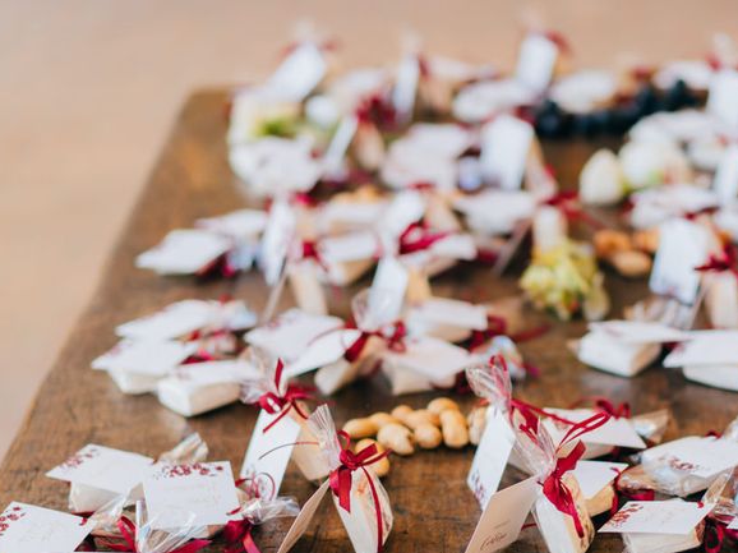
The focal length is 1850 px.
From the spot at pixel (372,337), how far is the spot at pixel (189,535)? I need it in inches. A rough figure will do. 12
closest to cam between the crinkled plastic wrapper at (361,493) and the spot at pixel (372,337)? crinkled plastic wrapper at (361,493)
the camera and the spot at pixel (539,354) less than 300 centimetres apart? Yes.
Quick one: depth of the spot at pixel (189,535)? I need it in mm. 1359
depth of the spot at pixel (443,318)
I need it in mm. 1622
